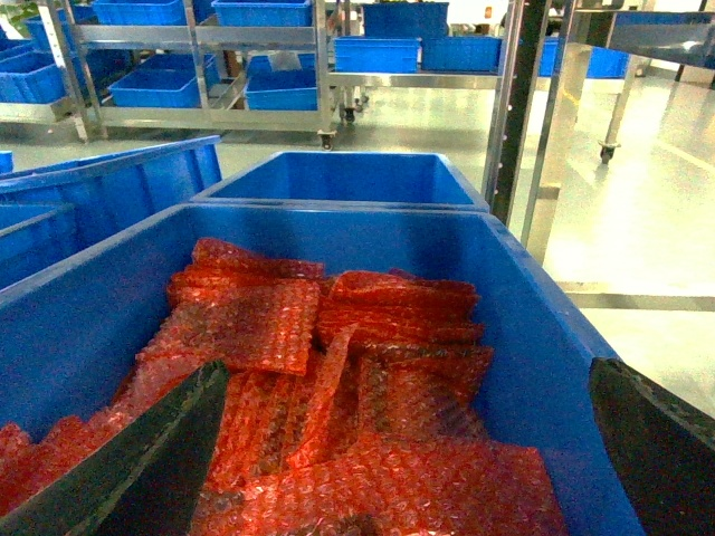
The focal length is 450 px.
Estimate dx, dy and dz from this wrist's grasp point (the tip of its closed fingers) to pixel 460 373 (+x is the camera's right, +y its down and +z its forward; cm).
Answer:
(7.2, 5.9, 28.2)

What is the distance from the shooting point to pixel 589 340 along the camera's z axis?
229 mm

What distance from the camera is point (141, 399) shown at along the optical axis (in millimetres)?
306

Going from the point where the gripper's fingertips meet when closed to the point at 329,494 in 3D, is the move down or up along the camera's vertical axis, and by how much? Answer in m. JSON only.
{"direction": "down", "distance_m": 0.085}

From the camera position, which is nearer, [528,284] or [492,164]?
[528,284]

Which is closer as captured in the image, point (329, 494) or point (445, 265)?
point (329, 494)

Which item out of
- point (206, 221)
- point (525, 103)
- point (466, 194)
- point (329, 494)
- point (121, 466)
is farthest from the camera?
point (525, 103)

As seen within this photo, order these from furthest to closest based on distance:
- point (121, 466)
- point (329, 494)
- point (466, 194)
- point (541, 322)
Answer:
point (466, 194) > point (541, 322) > point (329, 494) > point (121, 466)

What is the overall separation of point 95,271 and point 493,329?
317 millimetres

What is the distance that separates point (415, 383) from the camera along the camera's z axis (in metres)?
0.365

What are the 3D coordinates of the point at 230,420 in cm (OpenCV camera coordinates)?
(-8.6, 9.2, 28.6)

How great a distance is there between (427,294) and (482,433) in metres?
0.129

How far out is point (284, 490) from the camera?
0.225 meters

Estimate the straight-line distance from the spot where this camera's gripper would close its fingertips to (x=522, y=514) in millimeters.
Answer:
160

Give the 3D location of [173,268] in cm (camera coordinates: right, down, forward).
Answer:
(-19.2, -0.9, 44.9)

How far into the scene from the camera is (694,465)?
0.240 ft

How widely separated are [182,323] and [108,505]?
1.152 ft

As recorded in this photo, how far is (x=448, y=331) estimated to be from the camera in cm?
39.7

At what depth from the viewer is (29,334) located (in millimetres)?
276

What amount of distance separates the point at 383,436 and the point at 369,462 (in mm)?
60

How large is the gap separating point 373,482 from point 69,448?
0.179 m

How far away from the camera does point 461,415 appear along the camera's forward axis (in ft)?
1.152

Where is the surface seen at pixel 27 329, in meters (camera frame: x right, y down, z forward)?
(-0.208, 0.032, 0.276)

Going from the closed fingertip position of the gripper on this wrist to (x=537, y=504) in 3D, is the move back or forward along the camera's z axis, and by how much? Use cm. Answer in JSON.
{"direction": "forward", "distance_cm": 12.0}

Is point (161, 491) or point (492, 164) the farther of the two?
point (492, 164)

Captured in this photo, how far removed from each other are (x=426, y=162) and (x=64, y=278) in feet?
2.401

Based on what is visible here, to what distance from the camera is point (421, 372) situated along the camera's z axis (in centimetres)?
38.2
